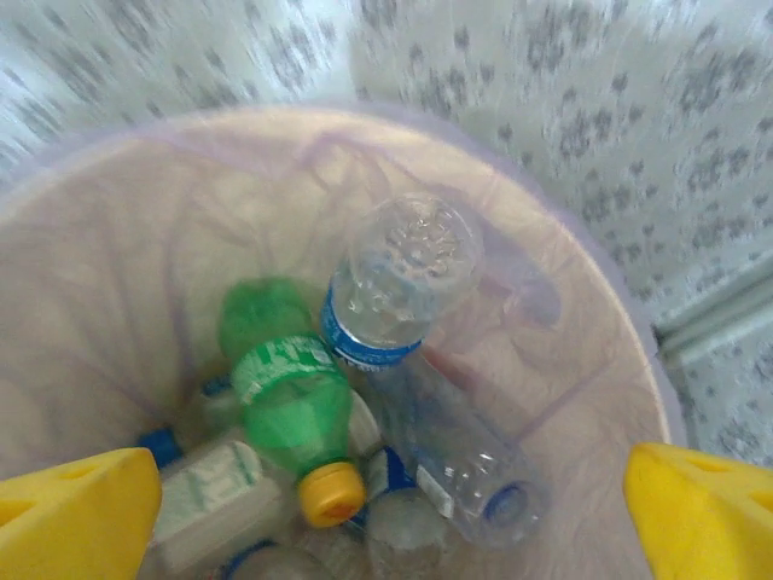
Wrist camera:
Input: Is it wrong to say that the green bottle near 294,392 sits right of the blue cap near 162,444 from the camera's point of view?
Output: no
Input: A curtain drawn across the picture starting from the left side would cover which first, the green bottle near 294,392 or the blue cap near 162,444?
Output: the blue cap
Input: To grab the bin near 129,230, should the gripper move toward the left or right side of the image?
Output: left
